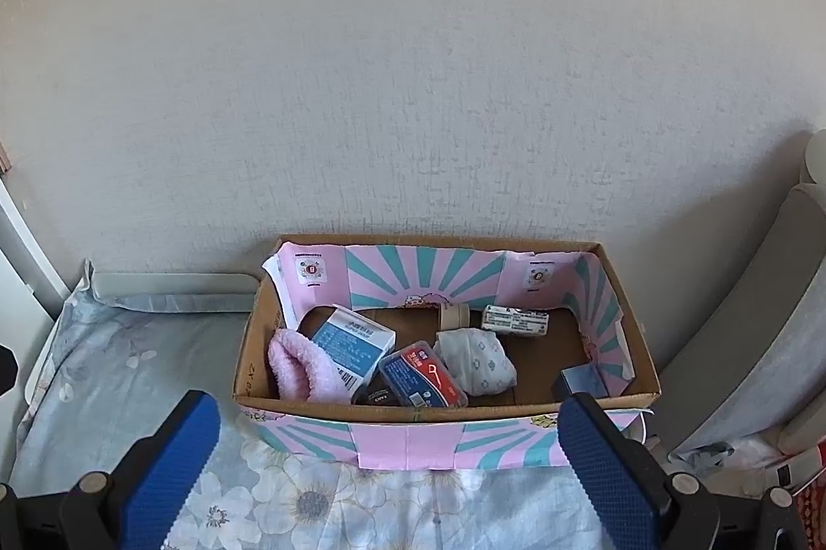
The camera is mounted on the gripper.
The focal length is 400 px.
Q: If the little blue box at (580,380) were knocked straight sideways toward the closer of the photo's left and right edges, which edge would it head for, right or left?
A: right
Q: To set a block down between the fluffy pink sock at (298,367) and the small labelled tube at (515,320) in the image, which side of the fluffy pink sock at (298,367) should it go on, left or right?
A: right
